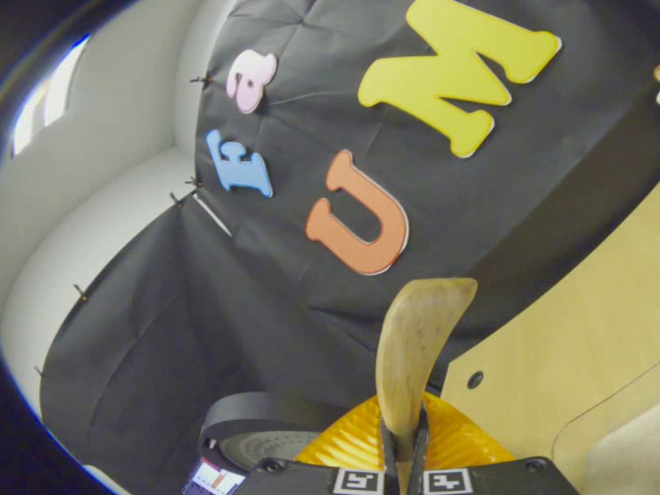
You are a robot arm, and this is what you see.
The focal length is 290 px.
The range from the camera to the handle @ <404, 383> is 9 centimeters.
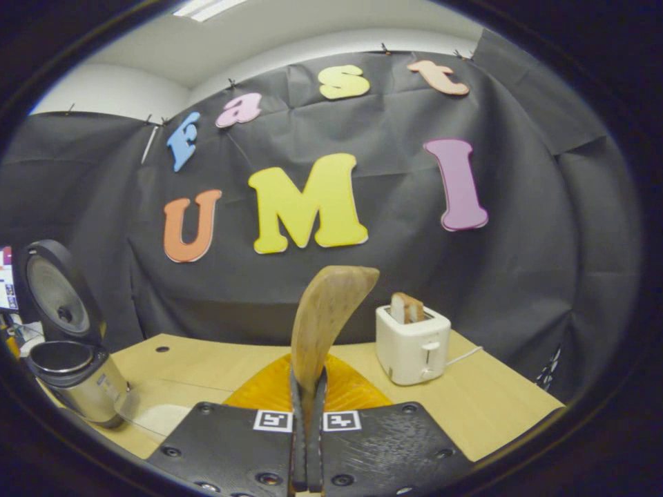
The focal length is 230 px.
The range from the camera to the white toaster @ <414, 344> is 39 centimeters.
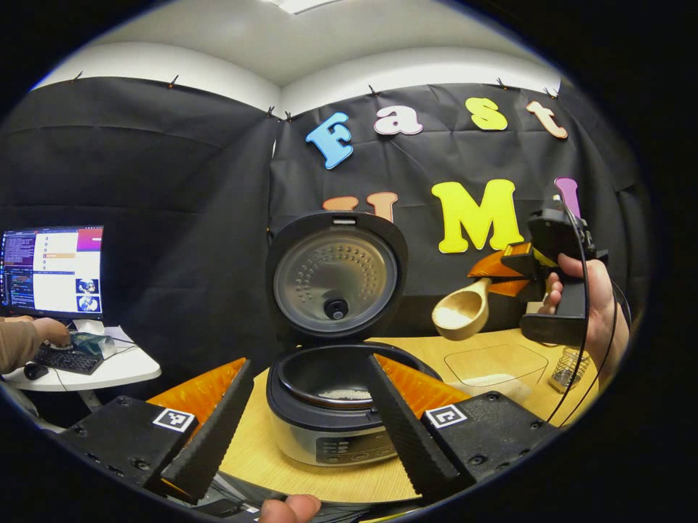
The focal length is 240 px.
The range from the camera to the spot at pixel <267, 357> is 91 centimeters.
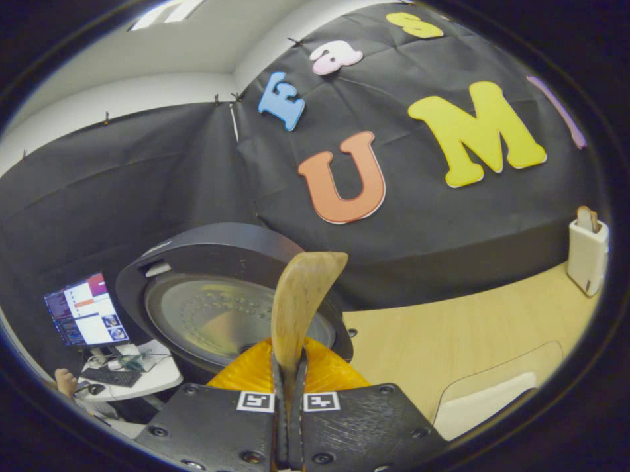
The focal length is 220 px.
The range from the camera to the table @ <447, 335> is 39 centimeters.
